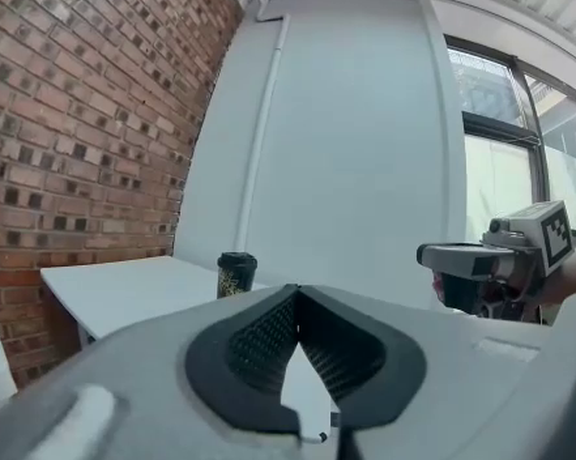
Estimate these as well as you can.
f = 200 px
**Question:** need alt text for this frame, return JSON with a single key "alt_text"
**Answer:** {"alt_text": "Wrist camera view of black gripper fingers in front of a lidded dark cup, with a brick wall on the left and windows on the right"}

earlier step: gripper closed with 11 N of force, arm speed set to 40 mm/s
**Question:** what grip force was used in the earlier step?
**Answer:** 11 N

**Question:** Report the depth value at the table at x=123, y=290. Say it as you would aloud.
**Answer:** forty-nine centimetres

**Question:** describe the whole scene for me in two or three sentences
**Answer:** The view looks past black gripper fingers toward a dark lidded cup with a gold-coloured pattern, with white tabletops around it. Behind it are a brick wall on the left, a plain pale wall with a white pipe in the middle and dark-framed windows on the right. A hand holds another device with a black-and-white square marker at the right side.

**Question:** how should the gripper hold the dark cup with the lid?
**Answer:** Gently around the sides, kept upright

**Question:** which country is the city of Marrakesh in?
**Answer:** Morocco

